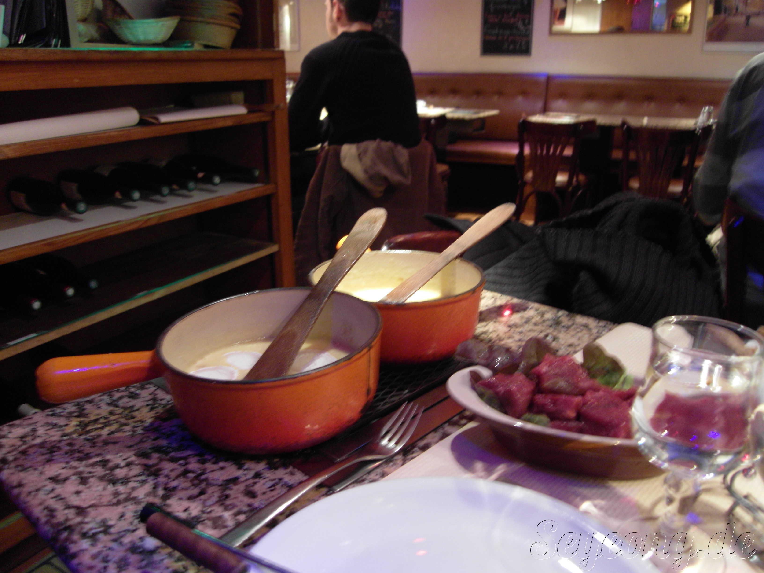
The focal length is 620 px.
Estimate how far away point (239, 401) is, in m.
0.509
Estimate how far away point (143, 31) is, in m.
1.671
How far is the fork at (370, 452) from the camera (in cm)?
48.5
